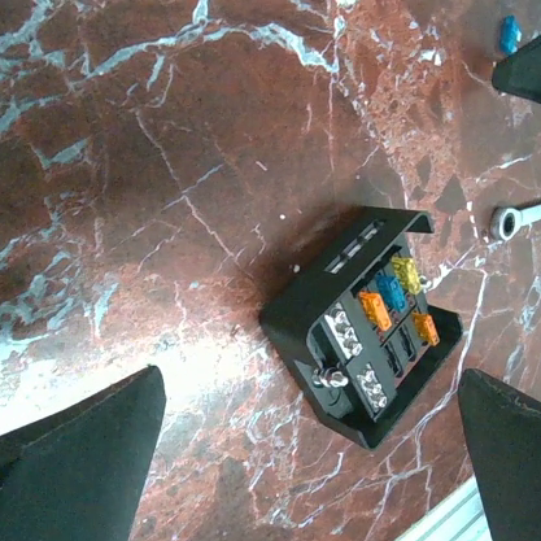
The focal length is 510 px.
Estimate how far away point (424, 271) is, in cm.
29.5
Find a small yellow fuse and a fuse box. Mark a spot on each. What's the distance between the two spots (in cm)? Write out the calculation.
Small yellow fuse: pixel (405, 269), depth ~ 23.2 cm
Fuse box: pixel (356, 331), depth ~ 22.7 cm
Difference in the image plane ~ 3.6 cm
Depth difference = 23.2 - 22.7 = 0.5 cm
Total distance = sqrt(difference in the image plane**2 + depth difference**2) = sqrt(3.6**2 + 0.5**2) = 3.6 cm
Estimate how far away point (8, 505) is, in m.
0.075
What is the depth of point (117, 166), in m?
0.167
